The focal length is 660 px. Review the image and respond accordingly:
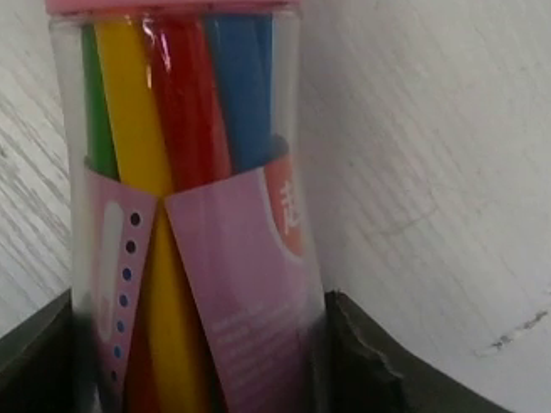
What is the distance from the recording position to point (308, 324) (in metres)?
0.120

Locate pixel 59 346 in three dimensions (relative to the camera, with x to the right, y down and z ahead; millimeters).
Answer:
(-37, 24, 111)

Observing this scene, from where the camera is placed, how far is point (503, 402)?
163 millimetres

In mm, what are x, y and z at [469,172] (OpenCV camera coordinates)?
(42, -7, 146)

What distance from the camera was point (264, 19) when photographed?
0.351ft

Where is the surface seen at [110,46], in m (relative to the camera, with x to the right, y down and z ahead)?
(-0.026, -0.025, 0.102)

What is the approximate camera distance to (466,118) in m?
0.142

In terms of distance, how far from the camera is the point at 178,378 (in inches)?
4.27

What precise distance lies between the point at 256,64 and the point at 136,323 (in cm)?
4.7

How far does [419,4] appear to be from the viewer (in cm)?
13.5

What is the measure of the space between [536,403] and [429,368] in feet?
0.267

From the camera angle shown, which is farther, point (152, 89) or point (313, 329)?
point (313, 329)

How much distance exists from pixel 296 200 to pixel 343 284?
0.121 ft

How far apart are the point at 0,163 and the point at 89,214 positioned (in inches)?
1.57

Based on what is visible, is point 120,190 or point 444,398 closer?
point 444,398

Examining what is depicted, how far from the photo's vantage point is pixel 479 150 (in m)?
0.144

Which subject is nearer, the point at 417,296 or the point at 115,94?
the point at 115,94

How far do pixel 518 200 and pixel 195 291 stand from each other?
8.0cm

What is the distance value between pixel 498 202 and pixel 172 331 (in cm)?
8.0

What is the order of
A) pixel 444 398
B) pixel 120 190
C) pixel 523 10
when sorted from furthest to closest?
pixel 523 10, pixel 120 190, pixel 444 398

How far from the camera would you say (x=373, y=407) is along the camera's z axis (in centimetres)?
9.4

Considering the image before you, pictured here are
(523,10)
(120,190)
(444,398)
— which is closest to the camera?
(444,398)

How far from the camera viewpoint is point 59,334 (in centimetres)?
11.2
